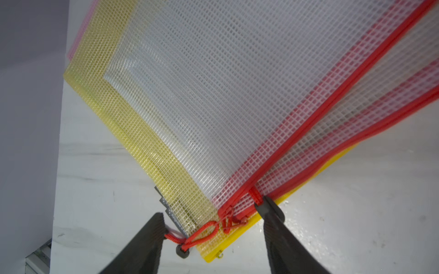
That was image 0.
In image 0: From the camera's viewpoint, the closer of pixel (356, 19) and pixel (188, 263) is pixel (356, 19).
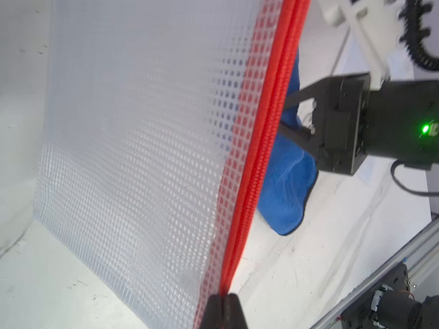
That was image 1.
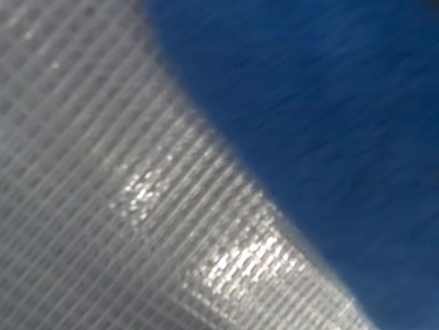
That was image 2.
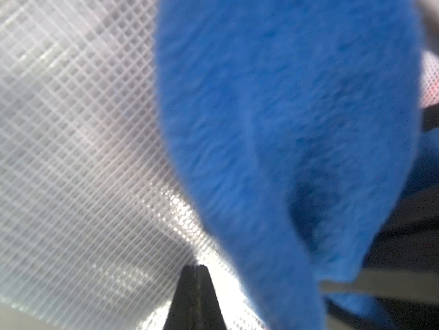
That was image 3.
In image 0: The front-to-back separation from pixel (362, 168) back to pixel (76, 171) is 104 mm.
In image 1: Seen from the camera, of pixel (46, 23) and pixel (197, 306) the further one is pixel (46, 23).
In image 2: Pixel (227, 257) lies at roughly 88 mm from the camera.
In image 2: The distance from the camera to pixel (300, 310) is 98 mm.
